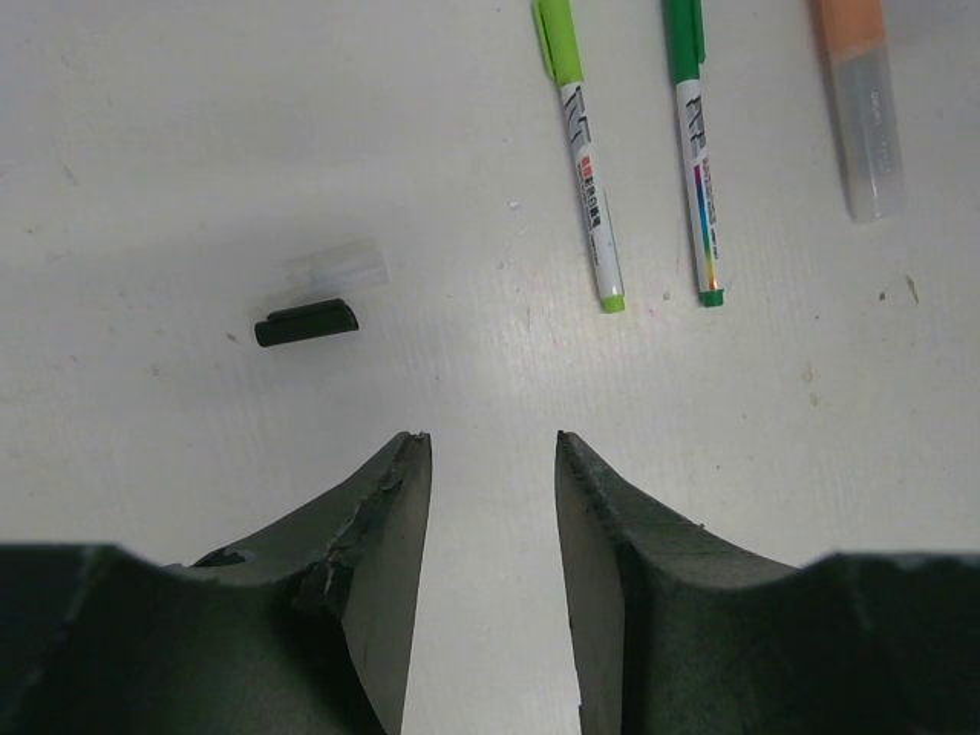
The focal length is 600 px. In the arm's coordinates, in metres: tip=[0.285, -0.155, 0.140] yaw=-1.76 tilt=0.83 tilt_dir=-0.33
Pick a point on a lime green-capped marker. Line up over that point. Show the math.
Lime green-capped marker: at (562, 72)
Going straight down, the gripper lands at: (454, 398)
Offset right in the image ≈ 0.046 m
Offset up in the image ≈ 0.141 m
Image right, in the arm's axes = (cos(yaw), sin(yaw)) = (cos(-1.76), sin(-1.76)) = (-0.188, -0.982)
Image up, in the arm's axes = (-sin(yaw), cos(yaw)) = (0.982, -0.188)
Move = offset right × image right + offset up × image up = 0.046 × (-0.188, -0.982) + 0.141 × (0.982, -0.188) = (0.130, -0.072) m
Target = tip + move = (0.285, -0.155) + (0.130, -0.072) = (0.415, -0.227) m
Distance to move = √(0.130² + (-0.072)²) = 0.149 m
Lined up to begin with (within 0.02 m)? 0.149 ≥ 0.02, so no
